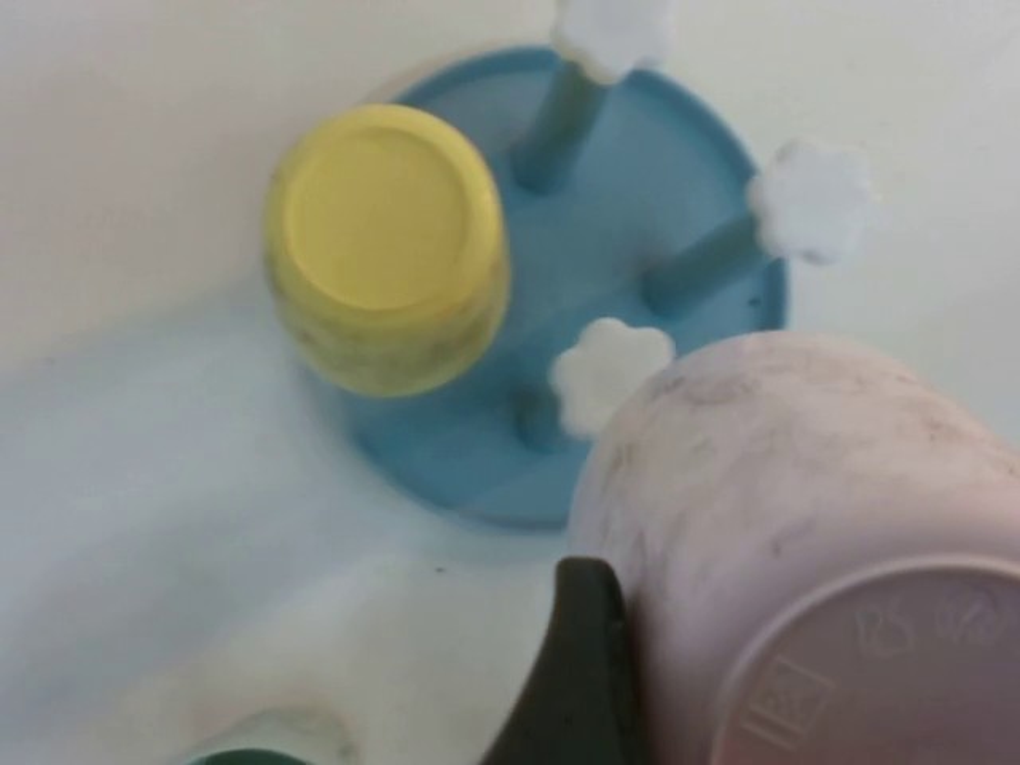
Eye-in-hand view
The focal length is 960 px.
Side to side, the width of the yellow cup at (x=386, y=241) is about 2.3 inches.
The real-world distance between the white-capped peg at (x=612, y=370) and the yellow cup at (x=386, y=241) is approximately 2.4 inches.
